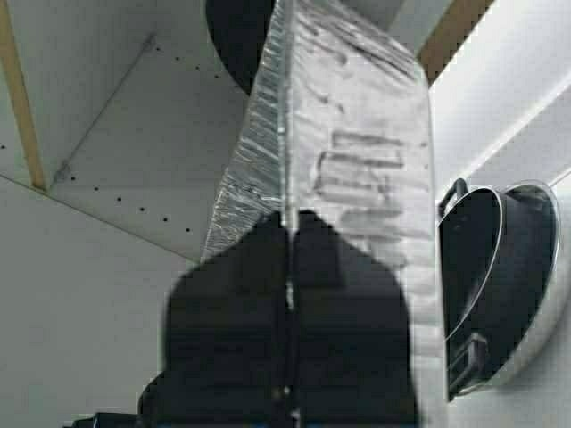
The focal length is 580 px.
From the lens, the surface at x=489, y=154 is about 84.1 cm away.
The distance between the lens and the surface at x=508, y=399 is 66.5 cm.
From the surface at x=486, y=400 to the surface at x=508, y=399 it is 4.6 cm.
